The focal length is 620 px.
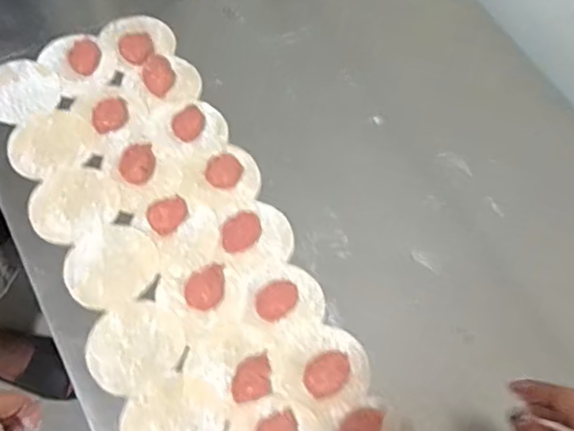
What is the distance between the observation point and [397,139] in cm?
66.8

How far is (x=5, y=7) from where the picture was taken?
0.73 m

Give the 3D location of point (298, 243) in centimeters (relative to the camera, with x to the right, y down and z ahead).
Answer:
(1.2, 2.8, 60.5)

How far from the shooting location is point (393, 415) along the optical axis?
0.53m

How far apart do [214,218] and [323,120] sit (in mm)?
173

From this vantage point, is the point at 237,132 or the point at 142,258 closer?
the point at 142,258

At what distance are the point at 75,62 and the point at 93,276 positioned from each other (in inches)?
9.68

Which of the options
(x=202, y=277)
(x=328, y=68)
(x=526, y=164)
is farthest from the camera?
(x=328, y=68)

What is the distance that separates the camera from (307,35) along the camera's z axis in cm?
73.3

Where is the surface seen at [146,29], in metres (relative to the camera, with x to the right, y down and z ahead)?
(-0.159, -0.210, 0.697)

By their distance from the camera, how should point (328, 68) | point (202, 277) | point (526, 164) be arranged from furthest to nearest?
point (328, 68) > point (526, 164) > point (202, 277)

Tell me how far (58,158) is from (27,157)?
0.101 feet

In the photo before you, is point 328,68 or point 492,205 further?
point 328,68

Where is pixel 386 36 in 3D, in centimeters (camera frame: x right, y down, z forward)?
(11.8, -21.3, 73.0)

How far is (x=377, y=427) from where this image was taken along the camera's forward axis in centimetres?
52.3

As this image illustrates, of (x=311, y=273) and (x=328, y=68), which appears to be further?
(x=328, y=68)

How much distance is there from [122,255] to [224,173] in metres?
0.13

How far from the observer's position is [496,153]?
652 mm

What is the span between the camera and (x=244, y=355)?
0.55 metres

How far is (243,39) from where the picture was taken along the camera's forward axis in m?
0.72

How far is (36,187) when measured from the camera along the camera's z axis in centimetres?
60.8

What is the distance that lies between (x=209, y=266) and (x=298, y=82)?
9.89 inches

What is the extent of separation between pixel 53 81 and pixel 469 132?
453 millimetres
